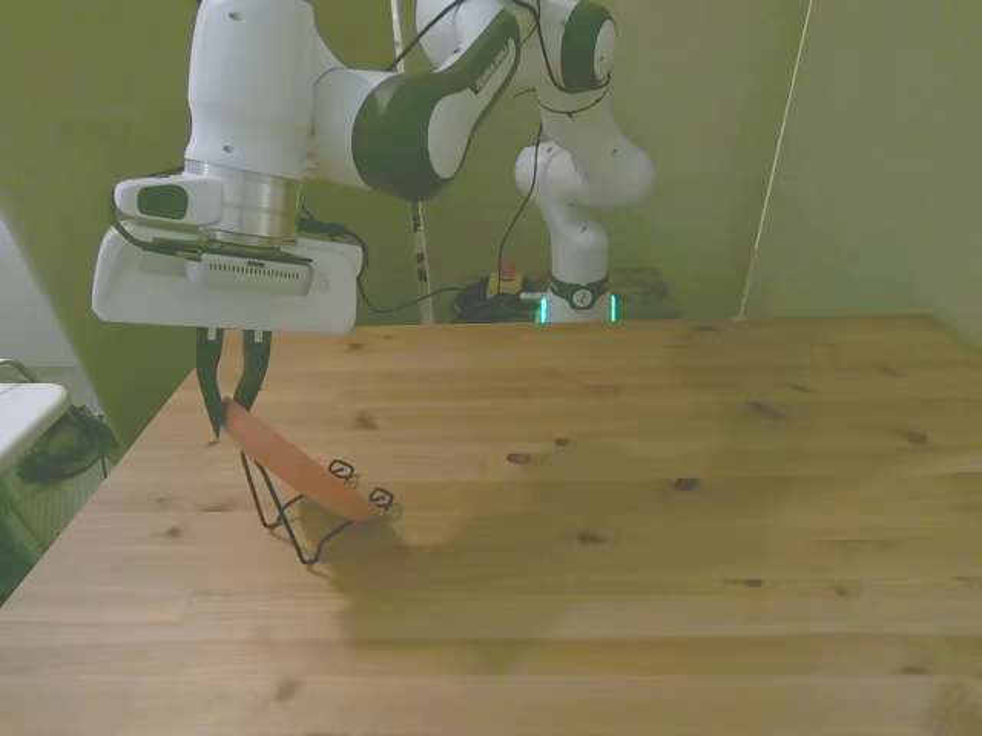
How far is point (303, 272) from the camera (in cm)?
50.1
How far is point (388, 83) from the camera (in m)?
0.45
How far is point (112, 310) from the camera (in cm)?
43.7
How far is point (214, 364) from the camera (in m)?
0.49
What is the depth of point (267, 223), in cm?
45.1
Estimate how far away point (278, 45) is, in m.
0.42
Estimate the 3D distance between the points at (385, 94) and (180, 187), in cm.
16.2
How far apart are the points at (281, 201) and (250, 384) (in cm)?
15.9
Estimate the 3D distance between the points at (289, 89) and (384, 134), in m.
0.07
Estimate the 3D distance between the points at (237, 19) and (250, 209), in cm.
12.5
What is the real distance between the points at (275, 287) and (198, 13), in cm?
19.8
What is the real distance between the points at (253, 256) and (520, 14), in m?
0.40
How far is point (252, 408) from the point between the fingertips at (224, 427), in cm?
3.1
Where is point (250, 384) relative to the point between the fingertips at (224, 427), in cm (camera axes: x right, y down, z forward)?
2.7, -3.8, -1.1
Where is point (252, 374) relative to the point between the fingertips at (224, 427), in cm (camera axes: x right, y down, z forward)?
2.9, -4.6, -1.3
